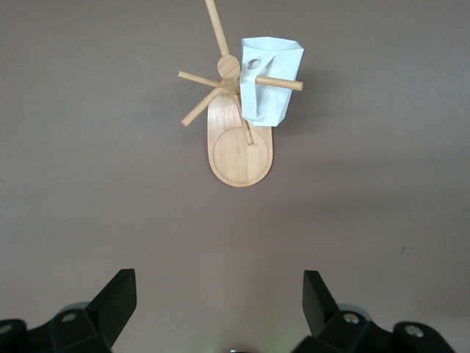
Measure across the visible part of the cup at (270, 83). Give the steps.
Actual size: about 11.4 cm
Edge pixels: (268, 126), (273, 38)
Size in the image = sqrt((273 - 268)^2 + (126 - 38)^2) = 88 px
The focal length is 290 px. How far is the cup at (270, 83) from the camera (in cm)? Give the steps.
Depth = focal length * actual size / size in the image = 290 * 11.4 / 88 = 37.6 cm
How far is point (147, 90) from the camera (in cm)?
60.1
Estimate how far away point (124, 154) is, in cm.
62.5
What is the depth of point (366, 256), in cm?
64.4
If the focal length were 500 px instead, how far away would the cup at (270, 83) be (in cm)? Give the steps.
Depth = focal length * actual size / size in the image = 500 * 11.4 / 88 = 64.8 cm
